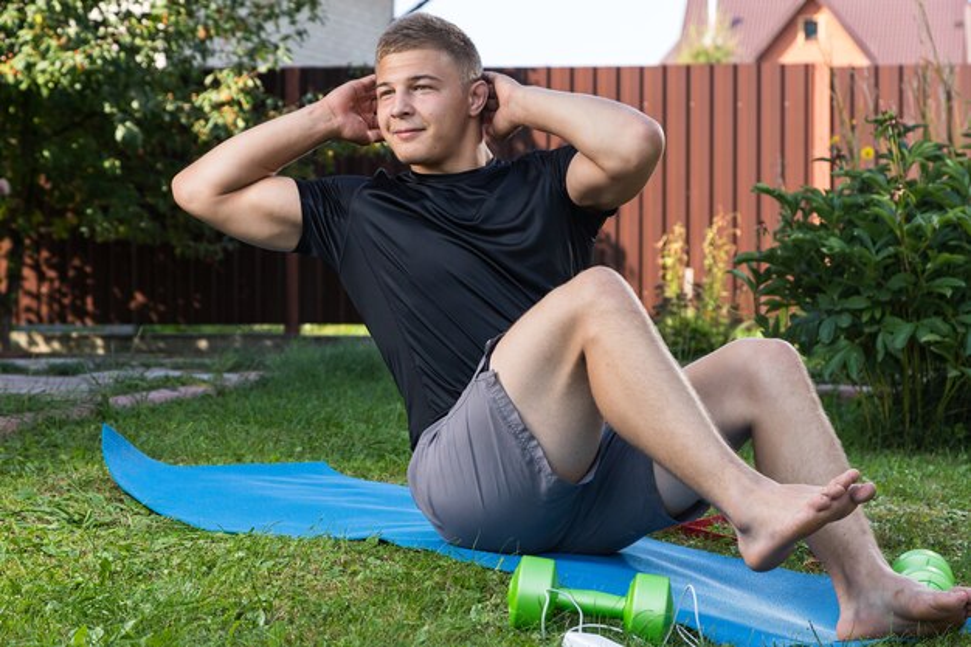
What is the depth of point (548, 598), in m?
2.125
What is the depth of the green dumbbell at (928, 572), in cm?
238.3
